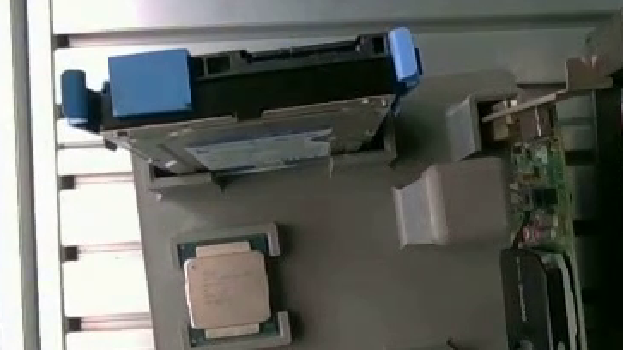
From the image, the width of the square silver processor seen at 227,273 is estimated at 1.7 inches.
The square silver processor seen at 227,273 sits 14.1 inches from the camera.
